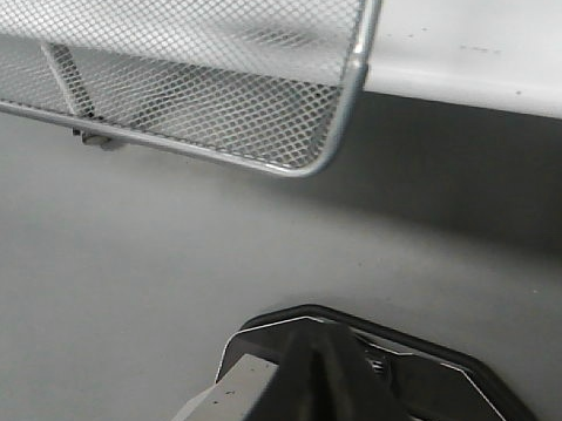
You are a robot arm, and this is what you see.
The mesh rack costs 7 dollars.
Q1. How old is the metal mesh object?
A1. I can't tell its age from the photo.

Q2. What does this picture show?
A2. A silver metal mesh rack or tray stands over a plain grey surface, with a white strip-like surface at the top right and part of a black object with pale edging, probably the gripper, at the bottom.

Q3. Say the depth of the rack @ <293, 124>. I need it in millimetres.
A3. 251

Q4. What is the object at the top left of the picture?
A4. A silver metal mesh rack or tray

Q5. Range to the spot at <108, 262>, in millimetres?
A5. 1299

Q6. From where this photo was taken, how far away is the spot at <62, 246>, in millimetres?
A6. 1355

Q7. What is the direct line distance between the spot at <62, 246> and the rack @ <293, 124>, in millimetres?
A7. 1218

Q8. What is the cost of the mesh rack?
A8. The mesh rack costs 7 dollars.

